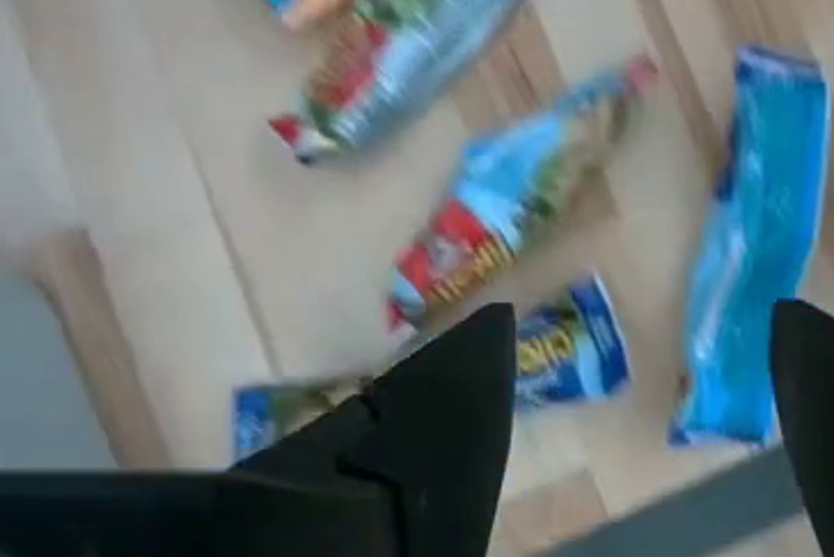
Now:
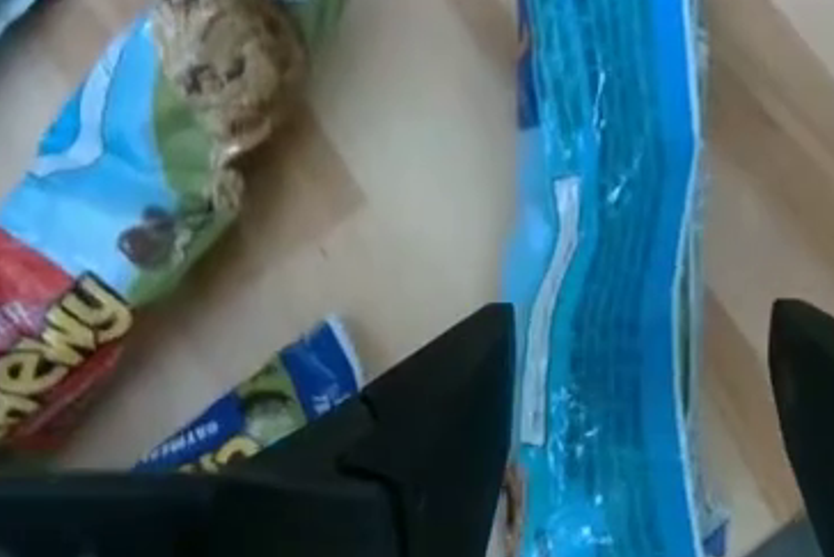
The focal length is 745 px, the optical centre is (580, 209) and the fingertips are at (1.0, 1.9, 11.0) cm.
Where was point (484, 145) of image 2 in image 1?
[684, 196]
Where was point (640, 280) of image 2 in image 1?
[773, 294]
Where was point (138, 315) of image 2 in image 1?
[514, 257]
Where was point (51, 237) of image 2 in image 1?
[480, 209]
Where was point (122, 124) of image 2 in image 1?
[525, 160]
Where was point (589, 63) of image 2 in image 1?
[764, 179]
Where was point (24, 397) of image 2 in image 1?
[458, 288]
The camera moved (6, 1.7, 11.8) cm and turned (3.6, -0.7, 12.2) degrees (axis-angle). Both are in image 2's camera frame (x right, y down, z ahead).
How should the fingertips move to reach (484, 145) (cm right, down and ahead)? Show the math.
Same point in image 1: (684, 196)
Lens distortion: small
Corrected for the turn = (684, 196) rotated by (-3.6, 0.7, -12.2) degrees = (693, 220)
Shift in x = 693 - 484 = 209 px
Pixels from centre = 693 - 580 = 113 px
Depth = (focal length * move right - pixels from centre * move ahead) / shift = (745 * 6 - 113 * 11.8) / 209 = (4470 - 1333.4) / 209 = 3136.6 / 209 = 15.0 cm
Right of the camera = (x - centre x) * depth / focal length = (484 - 580) * 15.0 / 745 = -1.9 cm
Down from the camera = (y - centre y) * depth / focal length = (145 - 209) * 15.0 / 745 = -1.3 cm
From the fingertips = (right, down, depth) - fingertips = (-1.9, -1.3, 15.0) - (1.0, 1.9, 11.0) = (-2.9, -3.2, 4.0) cm
Is that point where the fingertips would close? no
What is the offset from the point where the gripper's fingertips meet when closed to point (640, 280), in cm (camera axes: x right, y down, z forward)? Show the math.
Same point in image 1: (773, 294)
Lens distortion: small
Corrected for the turn = (773, 294) rotated by (-3.6, 0.7, -12.2) degrees = (803, 297)
Shift in x = 803 - 640 = 163 px
Pixels from centre = 803 - 580 = 223 px
Depth = (focal length * move right - pixels from centre * move ahead) / shift = (745 * 6 - 223 * 11.8) / 163 = (4470 - 2631.4) / 163 = 1838.6 / 163 = 11.3 cm
Right of the camera = (x - centre x) * depth / focal length = (640 - 580) * 11.3 / 745 = 0.9 cm
Down from the camera = (y - centre y) * depth / focal length = (280 - 209) * 11.3 / 745 = 1.1 cm
From the fingertips = (right, down, depth) - fingertips = (0.9, 1.1, 11.3) - (1.0, 1.9, 11.0) = (-0.1, -0.8, 0.3) cm
Is that point where the fingertips would close? maybe
